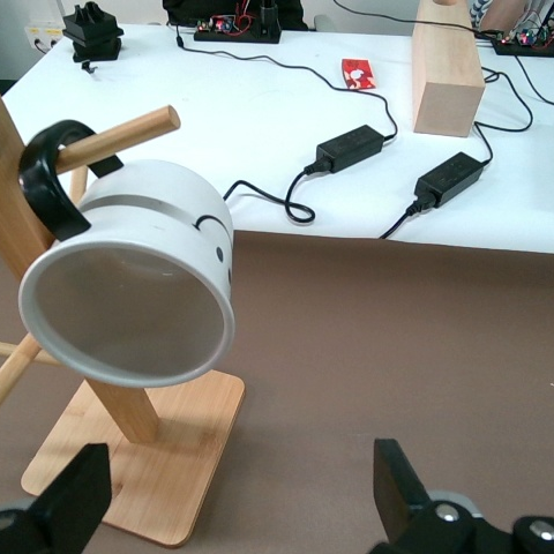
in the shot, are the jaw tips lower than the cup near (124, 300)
Yes.
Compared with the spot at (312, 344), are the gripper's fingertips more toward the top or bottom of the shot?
Bottom.
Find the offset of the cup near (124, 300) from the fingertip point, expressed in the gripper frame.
Left 71 millimeters, up 45 millimeters, forward 85 millimeters.
